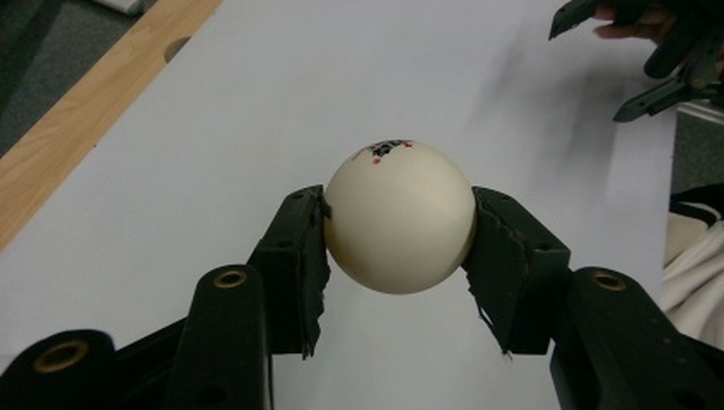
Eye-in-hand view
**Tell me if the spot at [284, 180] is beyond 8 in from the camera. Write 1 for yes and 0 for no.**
1

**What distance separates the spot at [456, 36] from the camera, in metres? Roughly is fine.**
About 0.41 m.

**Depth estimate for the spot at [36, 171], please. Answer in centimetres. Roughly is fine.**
Close to 36 cm.

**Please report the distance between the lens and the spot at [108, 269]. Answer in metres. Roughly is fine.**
That's 0.29 m.

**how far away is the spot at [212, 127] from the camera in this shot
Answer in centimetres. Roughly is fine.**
Depth: 35 cm.

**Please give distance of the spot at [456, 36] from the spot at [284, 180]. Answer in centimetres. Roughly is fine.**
Roughly 25 cm.

